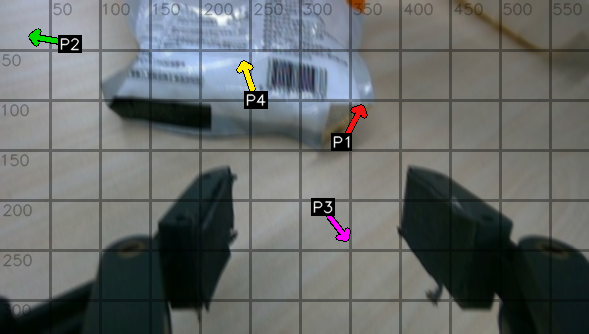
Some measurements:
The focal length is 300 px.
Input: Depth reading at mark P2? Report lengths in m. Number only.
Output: 0.186
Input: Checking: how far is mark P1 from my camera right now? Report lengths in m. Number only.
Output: 0.177
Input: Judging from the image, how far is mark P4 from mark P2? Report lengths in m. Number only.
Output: 0.138
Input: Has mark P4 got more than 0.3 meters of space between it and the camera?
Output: no
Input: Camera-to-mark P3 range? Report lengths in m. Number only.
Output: 0.152
